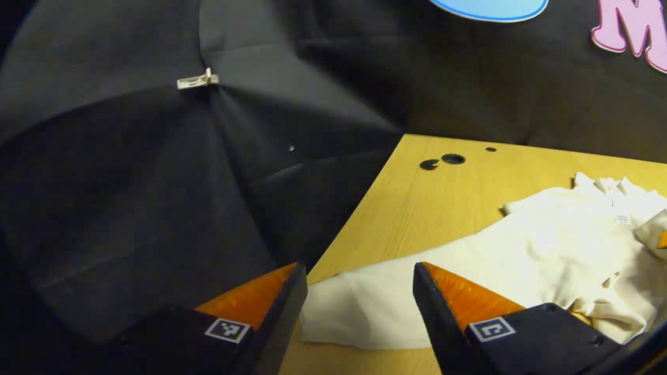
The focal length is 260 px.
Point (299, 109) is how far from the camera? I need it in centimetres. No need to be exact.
56
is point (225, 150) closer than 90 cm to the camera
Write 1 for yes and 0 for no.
1
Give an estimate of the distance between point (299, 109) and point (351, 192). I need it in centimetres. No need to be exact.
28
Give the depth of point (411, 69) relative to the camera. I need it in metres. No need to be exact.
0.47
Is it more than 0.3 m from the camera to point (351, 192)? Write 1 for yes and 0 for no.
1
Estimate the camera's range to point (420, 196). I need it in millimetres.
383
